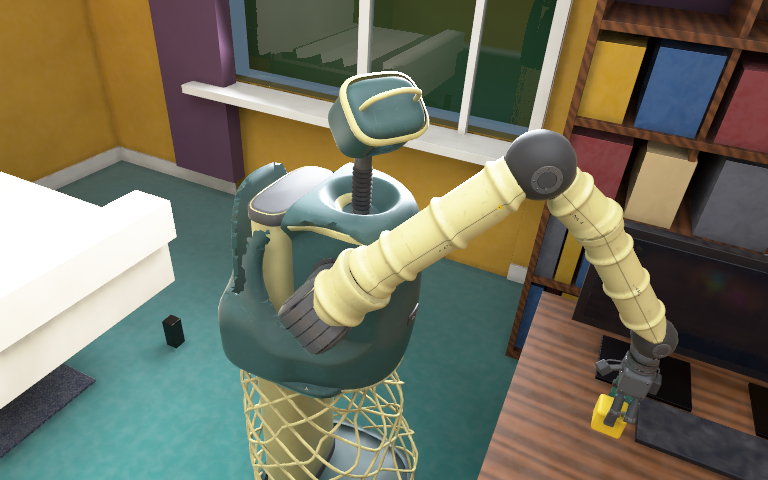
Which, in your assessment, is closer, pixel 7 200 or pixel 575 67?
pixel 7 200

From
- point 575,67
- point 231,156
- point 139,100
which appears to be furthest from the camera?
point 139,100

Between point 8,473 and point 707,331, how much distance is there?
243.1 cm

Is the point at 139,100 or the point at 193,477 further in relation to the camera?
the point at 139,100

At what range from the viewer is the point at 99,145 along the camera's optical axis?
4.005 m

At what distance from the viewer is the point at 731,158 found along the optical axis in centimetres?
184.1

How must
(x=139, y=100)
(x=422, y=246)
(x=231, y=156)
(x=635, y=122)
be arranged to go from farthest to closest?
(x=139, y=100) > (x=231, y=156) > (x=635, y=122) > (x=422, y=246)

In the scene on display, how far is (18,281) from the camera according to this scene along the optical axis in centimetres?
171.1

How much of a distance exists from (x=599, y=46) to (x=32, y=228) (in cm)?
222.6

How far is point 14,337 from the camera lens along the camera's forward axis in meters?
1.722

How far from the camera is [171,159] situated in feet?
13.032

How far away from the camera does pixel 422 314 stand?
2871 mm

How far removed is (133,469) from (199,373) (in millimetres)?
501

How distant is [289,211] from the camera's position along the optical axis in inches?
42.82

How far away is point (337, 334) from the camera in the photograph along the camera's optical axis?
101.7 cm

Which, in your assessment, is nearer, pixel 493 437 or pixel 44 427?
pixel 493 437

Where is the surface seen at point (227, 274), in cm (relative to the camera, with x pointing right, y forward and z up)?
(-90.7, 306.0, -20.0)

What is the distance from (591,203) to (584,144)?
124.8 cm

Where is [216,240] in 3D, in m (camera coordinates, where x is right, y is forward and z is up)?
(-1.060, 3.341, -0.003)

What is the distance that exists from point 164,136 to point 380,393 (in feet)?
8.606

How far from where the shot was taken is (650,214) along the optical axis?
2.026 meters

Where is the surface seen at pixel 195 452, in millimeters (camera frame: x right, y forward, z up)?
(-750, 2100, -845)

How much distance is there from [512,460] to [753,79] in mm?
1413
